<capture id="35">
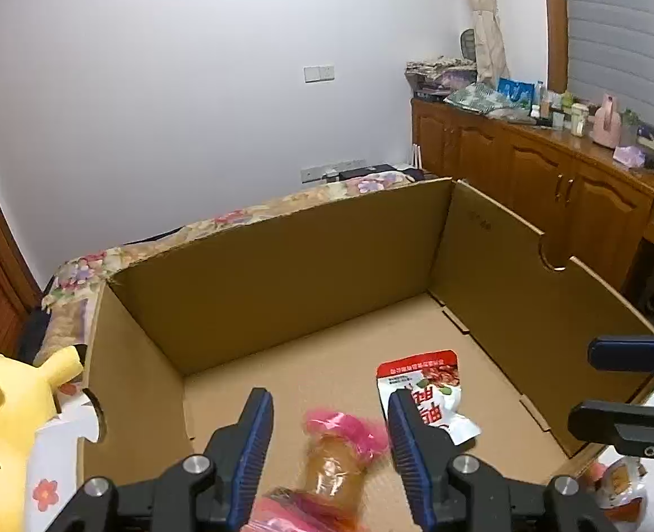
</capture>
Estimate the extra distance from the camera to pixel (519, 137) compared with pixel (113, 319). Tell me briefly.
108.2 cm behind.
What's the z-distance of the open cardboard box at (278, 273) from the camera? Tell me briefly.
The depth is 27.5 cm.
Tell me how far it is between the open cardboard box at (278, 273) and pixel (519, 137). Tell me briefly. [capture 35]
Roughly 146.4 cm in a straight line.
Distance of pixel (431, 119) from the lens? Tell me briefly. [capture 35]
That's 184.3 cm.
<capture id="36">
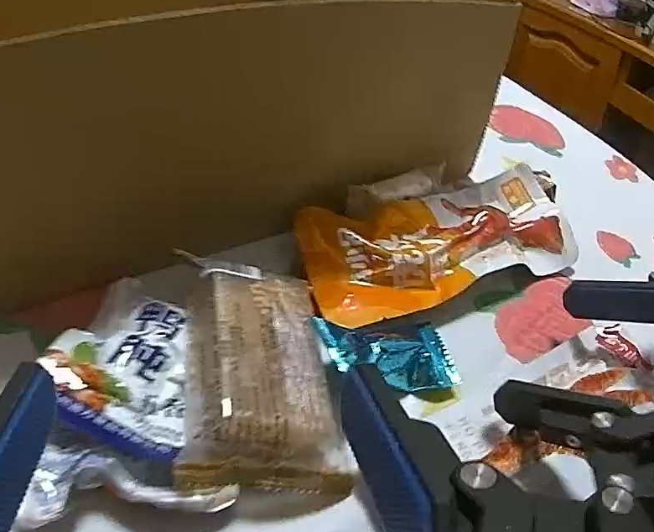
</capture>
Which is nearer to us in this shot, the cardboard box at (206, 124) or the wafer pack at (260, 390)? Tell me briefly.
The wafer pack is the nearer one.
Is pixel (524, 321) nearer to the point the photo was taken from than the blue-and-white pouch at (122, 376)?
No
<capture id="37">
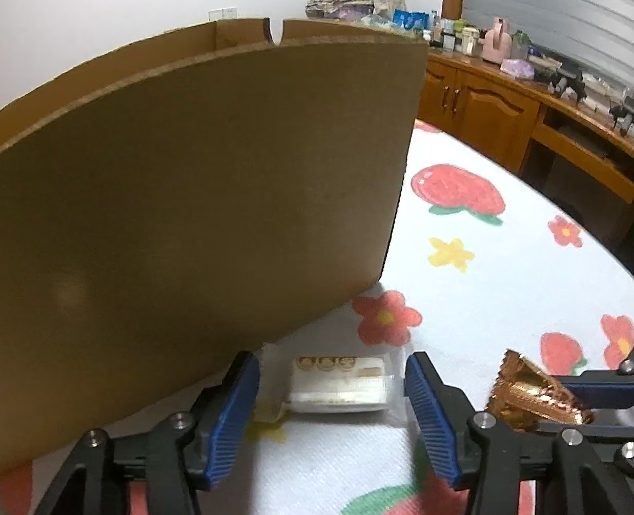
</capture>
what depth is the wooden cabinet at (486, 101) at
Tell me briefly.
99.3 cm from the camera.
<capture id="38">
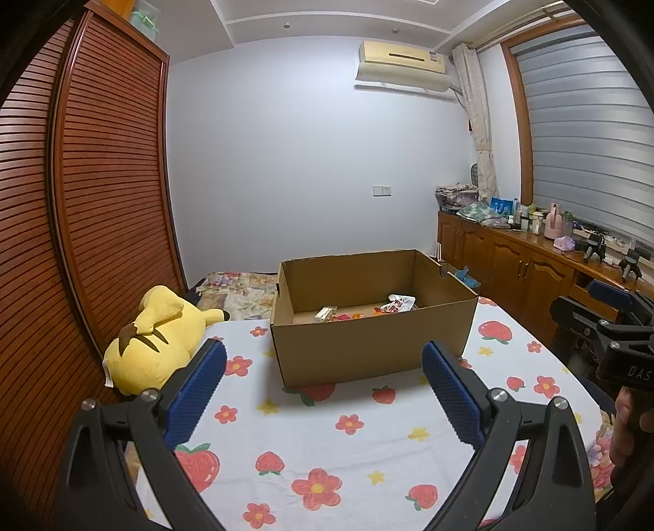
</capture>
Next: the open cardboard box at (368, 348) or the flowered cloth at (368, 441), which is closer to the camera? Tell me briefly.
It's the flowered cloth.
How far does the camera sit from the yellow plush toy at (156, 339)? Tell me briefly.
The depth is 54.4 cm.
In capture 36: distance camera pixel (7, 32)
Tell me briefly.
It's about 29.1 cm away.
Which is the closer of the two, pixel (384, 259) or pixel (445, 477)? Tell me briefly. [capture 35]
That would be pixel (445, 477).
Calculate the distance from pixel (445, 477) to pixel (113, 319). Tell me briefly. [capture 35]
~22.2 cm
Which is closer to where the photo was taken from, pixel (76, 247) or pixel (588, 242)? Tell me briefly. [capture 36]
Looks like pixel (76, 247).
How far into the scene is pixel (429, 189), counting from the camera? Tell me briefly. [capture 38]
Close to 213.6 cm.
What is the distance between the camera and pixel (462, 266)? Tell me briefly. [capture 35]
About 29.9 cm from the camera.
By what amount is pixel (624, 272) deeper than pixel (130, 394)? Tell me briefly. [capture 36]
Roughly 13.0 cm.
